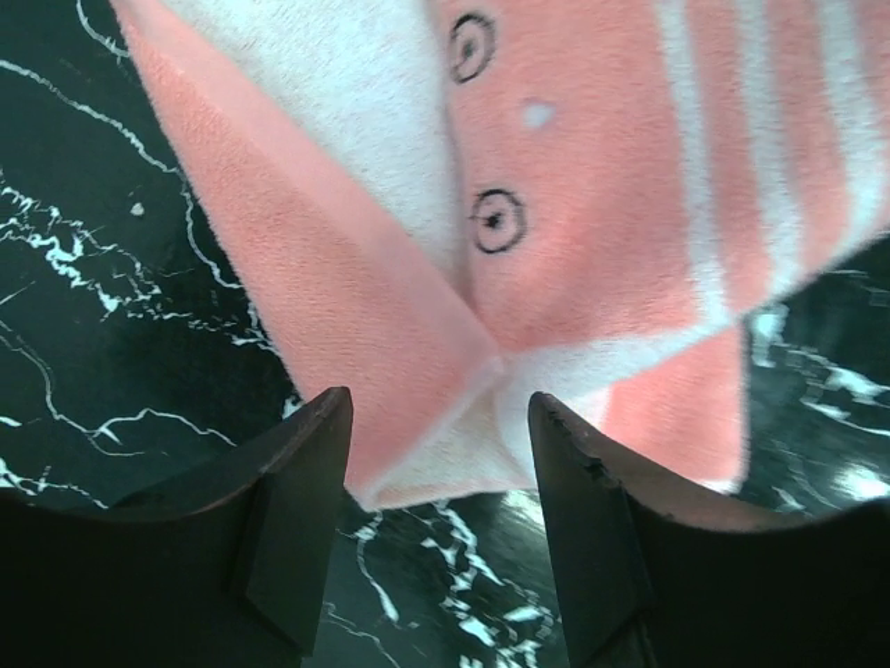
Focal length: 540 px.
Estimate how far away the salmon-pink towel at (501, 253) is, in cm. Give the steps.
Actual size ≈ 19.4 cm
Endpoints: (228, 253), (850, 253)
Size in pixels = 850 - 228 = 622 px
Distance from the camera = focal length × actual size / size in pixels = 540 × 19.4 / 622 = 16.8 cm
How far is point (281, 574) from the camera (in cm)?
9.2
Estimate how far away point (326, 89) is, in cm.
18.7
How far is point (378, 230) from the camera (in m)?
0.19
